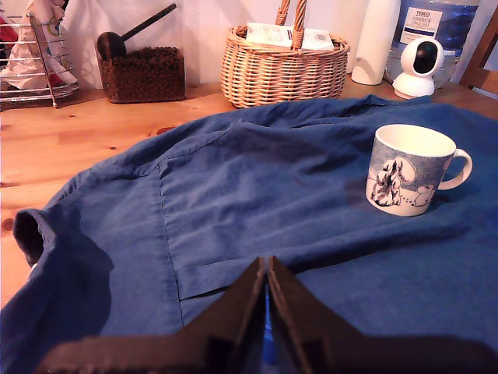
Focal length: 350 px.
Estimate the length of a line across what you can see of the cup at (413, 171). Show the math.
Real size ≈ 11.0 cm
Edge pixels: (370, 163), (463, 181)
Size in the image = √((463 − 370)² + (181 − 163)²) = 95 px
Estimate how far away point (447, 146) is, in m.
0.382
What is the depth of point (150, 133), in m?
0.543
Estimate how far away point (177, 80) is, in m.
0.650
